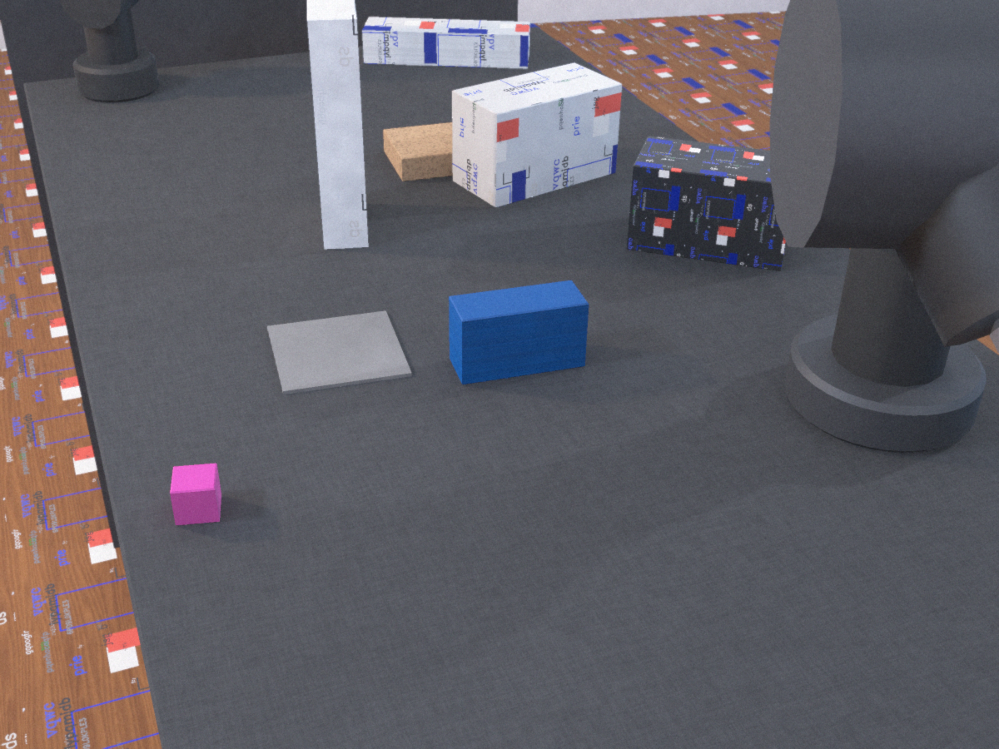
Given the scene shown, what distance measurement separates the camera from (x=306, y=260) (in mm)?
944

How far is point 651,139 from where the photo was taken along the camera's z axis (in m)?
0.973

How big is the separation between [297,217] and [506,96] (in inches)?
8.13

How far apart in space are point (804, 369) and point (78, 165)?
69.8 cm

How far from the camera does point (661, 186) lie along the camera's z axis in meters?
0.930

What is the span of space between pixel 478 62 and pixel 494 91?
32.5cm

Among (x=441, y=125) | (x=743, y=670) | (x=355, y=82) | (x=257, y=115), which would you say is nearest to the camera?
(x=743, y=670)

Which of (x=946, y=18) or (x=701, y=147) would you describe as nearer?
(x=946, y=18)

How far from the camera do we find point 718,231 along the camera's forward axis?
937 millimetres

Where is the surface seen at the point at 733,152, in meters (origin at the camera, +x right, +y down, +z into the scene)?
(0.187, -0.177, 0.952)

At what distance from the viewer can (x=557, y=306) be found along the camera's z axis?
0.787 m

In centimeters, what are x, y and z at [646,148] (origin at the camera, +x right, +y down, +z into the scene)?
(11.8, -18.2, 95.7)

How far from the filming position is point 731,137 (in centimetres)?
310.7

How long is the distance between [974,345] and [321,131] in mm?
505

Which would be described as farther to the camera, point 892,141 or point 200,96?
point 200,96

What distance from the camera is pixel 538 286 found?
0.810 metres

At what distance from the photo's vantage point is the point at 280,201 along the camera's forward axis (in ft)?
3.396

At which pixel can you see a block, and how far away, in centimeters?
[196, 493], 66.3 centimeters
